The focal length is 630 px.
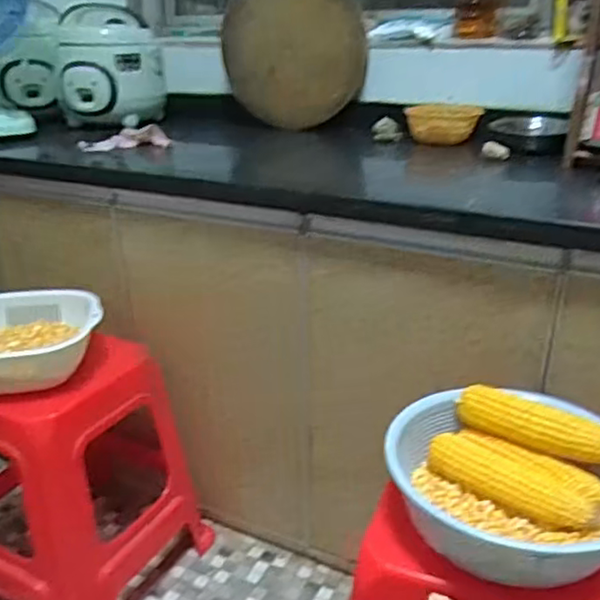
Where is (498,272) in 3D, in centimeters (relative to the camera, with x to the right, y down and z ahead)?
(28.4, -3.9, 90.4)

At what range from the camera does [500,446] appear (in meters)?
0.80

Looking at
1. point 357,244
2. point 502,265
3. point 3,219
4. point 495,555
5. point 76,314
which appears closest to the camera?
point 495,555

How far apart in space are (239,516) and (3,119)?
39.61 inches

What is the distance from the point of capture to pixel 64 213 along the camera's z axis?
49.52 inches

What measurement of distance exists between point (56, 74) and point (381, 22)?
0.77 m

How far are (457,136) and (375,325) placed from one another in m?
0.47

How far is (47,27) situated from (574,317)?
1305mm

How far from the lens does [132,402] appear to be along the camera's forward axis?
1.14 metres

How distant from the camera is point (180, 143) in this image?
161.7cm

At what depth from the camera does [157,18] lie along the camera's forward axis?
1.75 meters

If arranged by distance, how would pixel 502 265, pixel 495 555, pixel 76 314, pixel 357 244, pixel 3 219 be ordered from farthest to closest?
pixel 3 219, pixel 76 314, pixel 357 244, pixel 502 265, pixel 495 555

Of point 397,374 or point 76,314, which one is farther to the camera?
point 76,314

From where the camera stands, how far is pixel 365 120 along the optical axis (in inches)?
58.26

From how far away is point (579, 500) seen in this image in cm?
70.8

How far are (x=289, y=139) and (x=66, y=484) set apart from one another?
3.090ft

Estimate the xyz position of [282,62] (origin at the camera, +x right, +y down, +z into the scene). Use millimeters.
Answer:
(-40, -538, 1450)

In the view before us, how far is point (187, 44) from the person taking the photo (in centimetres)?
159.3

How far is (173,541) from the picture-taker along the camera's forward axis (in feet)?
4.25

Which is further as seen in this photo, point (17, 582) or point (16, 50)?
point (16, 50)

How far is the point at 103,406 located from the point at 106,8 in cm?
98.2

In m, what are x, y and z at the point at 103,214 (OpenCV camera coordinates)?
(-0.375, -0.162, 1.217)

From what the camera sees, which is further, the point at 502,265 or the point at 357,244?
the point at 357,244
